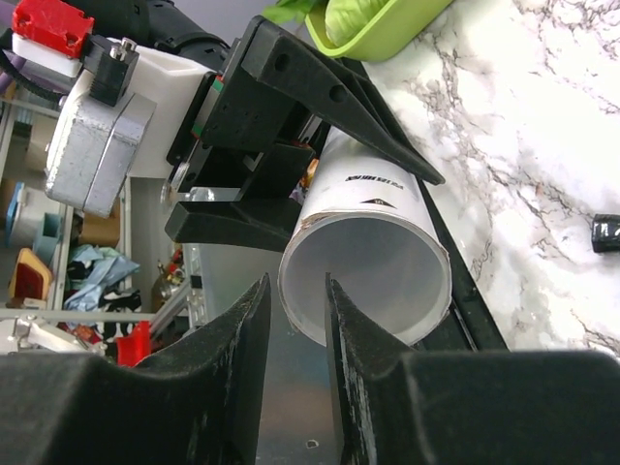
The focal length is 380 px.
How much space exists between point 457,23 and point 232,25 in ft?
1.318

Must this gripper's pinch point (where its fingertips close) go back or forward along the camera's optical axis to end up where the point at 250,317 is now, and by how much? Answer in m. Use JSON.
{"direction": "back", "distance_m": 0.049}

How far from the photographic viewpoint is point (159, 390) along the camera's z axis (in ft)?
0.149

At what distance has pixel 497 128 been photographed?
37.2 centimetres

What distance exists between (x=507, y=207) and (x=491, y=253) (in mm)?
45

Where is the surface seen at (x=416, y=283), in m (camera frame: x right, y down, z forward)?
(0.042, 0.020, 0.153)

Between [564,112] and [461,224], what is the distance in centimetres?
13.1

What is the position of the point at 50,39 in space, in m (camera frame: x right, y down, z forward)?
(-0.080, -0.060, 0.116)

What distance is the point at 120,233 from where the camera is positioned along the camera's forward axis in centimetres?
218.1

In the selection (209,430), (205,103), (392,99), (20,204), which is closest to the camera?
(209,430)

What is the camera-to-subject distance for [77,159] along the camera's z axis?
0.129 metres

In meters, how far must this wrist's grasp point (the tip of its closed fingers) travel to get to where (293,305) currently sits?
0.011

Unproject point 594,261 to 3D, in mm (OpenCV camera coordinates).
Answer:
(220, 21, 293)

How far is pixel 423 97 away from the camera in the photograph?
448 mm

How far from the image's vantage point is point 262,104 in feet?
0.604

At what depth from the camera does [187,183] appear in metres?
0.194

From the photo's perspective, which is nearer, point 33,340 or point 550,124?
point 550,124

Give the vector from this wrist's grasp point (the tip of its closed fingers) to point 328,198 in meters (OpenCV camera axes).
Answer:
(0.013, -0.035, 0.011)

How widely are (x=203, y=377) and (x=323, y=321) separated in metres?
0.106

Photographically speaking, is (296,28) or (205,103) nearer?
(205,103)

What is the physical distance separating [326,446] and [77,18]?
1.623 feet

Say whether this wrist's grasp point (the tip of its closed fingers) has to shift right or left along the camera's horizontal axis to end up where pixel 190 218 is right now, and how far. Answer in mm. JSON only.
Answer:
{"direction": "left", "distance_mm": 54}

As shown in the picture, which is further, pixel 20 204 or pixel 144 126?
pixel 20 204

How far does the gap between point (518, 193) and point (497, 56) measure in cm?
14.8

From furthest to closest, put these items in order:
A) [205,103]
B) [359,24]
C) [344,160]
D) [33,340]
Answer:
[33,340] → [359,24] → [344,160] → [205,103]

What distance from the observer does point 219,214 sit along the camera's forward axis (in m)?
0.196

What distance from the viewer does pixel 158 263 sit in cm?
235.4
